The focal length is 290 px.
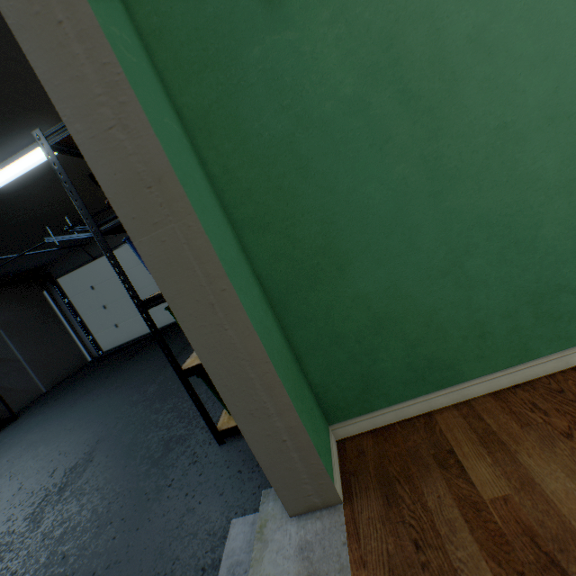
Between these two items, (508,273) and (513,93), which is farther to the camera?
(508,273)

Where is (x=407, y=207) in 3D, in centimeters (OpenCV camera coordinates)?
(41, -28, 98)

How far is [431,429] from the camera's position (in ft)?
3.61

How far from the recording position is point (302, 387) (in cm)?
108

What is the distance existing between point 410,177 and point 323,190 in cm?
29

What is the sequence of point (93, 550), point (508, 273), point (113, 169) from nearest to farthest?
point (113, 169)
point (508, 273)
point (93, 550)

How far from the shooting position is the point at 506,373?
3.67 ft

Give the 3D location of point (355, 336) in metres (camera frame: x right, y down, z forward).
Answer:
(0.26, 0.19, 1.12)

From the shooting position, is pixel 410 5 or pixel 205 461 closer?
pixel 410 5

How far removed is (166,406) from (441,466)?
98.5 inches

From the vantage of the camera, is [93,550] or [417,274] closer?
[417,274]

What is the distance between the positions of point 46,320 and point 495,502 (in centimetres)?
827

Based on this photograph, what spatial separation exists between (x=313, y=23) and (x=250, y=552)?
70.9 inches

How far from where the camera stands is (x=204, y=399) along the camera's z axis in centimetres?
253

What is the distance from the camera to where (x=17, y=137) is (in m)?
2.14

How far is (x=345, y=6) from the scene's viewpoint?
849 millimetres

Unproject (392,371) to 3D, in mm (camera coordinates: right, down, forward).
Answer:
(418, 332, 1148)

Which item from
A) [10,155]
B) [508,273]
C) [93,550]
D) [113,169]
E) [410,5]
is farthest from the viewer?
[10,155]

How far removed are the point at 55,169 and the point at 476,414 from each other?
220cm

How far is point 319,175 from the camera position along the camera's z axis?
976 millimetres

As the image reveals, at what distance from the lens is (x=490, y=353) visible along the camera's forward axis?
1101 mm

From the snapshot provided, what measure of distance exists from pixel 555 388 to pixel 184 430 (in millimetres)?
2215

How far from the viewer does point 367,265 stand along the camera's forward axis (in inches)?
41.1
